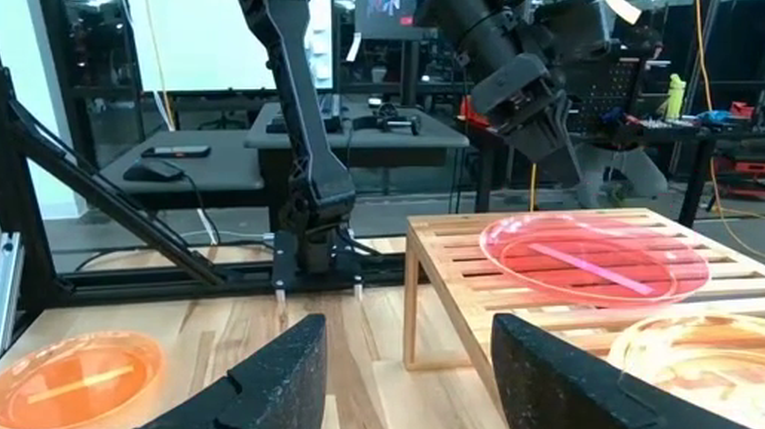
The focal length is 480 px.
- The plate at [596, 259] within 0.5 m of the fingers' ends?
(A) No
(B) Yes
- B
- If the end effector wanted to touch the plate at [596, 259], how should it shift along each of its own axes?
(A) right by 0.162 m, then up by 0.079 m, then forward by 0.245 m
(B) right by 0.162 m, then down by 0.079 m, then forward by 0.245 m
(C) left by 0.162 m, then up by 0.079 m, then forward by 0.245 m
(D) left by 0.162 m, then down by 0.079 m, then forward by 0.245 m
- B
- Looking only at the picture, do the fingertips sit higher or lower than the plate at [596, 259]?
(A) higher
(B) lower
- B
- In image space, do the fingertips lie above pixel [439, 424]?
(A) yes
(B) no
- A
